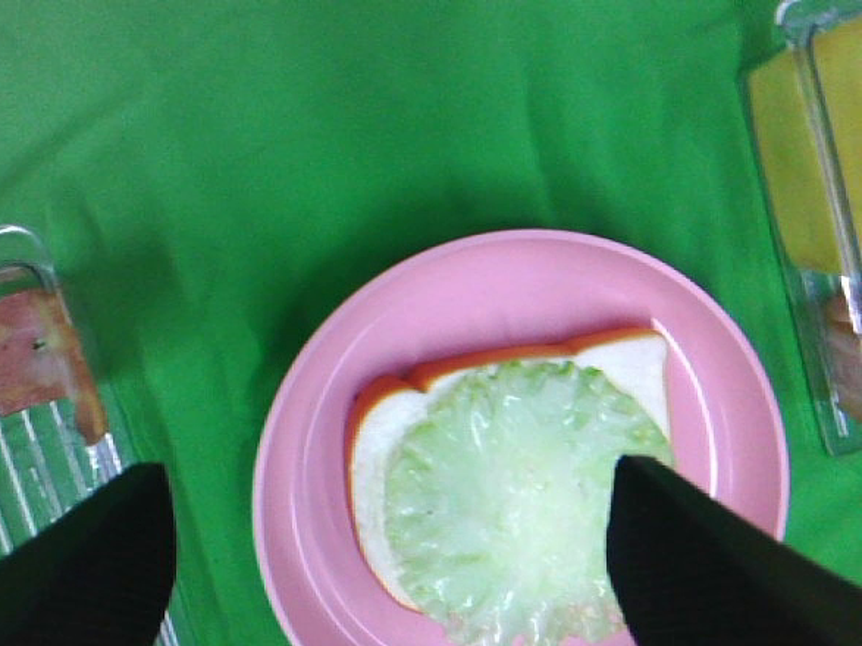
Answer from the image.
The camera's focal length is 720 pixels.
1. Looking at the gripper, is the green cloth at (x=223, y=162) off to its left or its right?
Left.
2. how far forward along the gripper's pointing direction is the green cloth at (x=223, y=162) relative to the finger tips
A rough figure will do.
About 18 centimetres.
